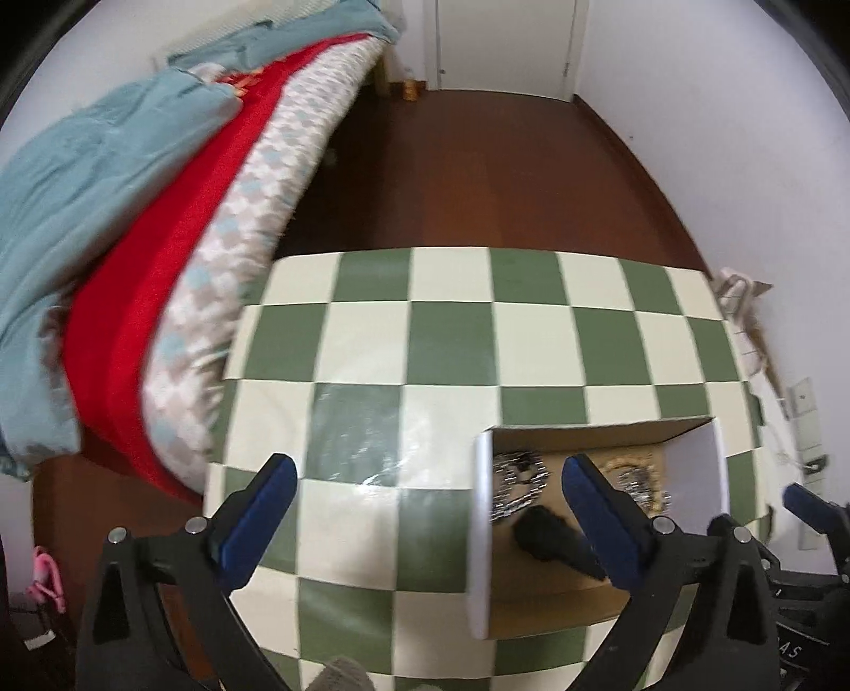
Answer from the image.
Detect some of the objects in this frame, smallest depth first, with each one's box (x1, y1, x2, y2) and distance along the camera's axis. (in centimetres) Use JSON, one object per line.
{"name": "black handheld tool", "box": [513, 505, 607, 581], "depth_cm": 16.4}
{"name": "open cardboard box", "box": [467, 417, 729, 639], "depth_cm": 18.2}
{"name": "silver metal chain", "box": [612, 465, 671, 516], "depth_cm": 20.6}
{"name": "silver metal chain", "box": [491, 451, 550, 522], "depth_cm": 21.7}

